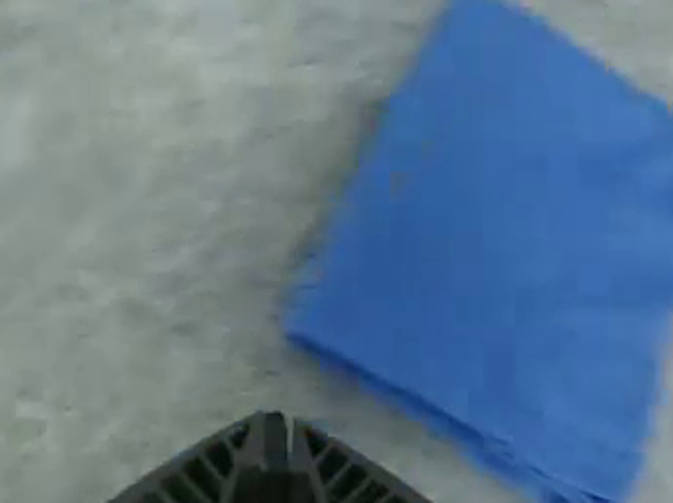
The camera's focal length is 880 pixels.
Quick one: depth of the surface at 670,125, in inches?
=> approx. 13.5 inches
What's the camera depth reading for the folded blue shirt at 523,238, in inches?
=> approx. 12.5 inches
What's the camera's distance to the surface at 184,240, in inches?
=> approx. 12.1 inches
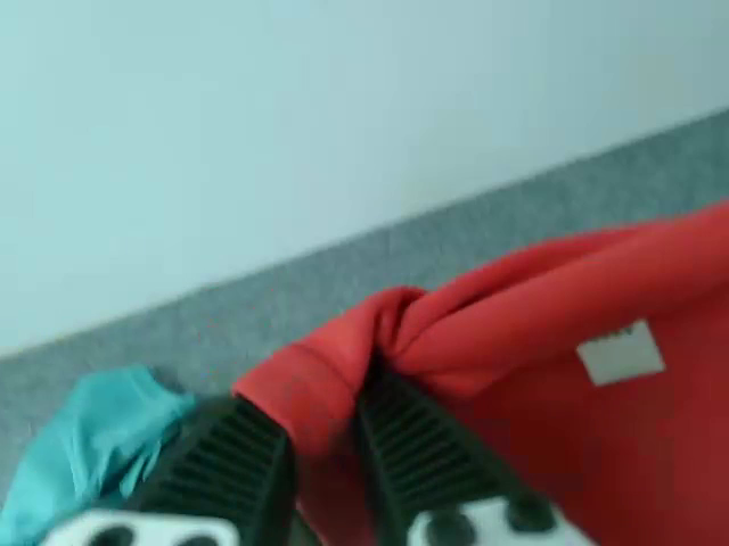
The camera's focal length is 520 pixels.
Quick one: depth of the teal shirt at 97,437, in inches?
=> approx. 15.4 inches
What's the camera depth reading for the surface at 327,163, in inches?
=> approx. 20.4 inches
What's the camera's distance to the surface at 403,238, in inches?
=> approx. 19.4 inches
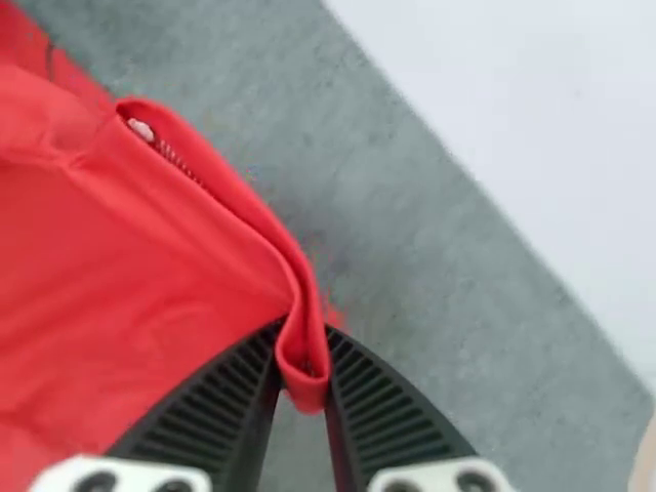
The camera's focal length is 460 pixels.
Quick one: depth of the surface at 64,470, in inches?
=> approx. 2.7 inches
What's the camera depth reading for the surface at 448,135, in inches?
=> approx. 15.4 inches
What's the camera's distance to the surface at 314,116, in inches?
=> approx. 13.5 inches
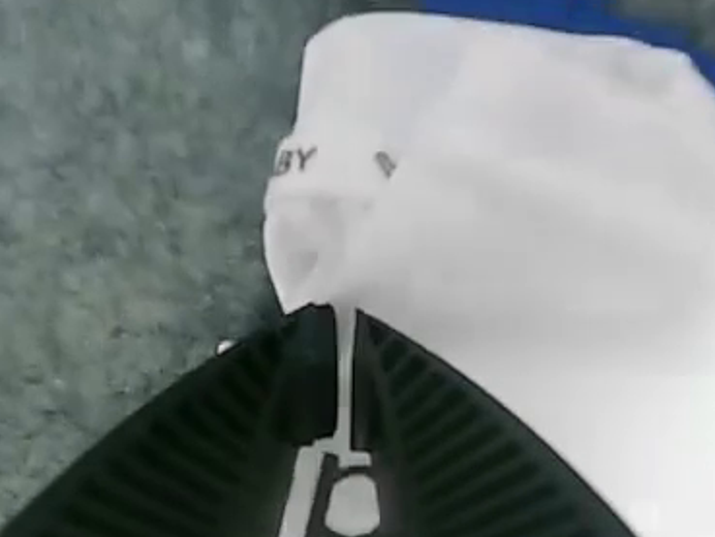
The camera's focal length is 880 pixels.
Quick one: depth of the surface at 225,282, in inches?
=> approx. 5.8 inches
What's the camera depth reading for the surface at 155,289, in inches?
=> approx. 5.8 inches
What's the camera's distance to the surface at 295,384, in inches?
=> approx. 4.6 inches
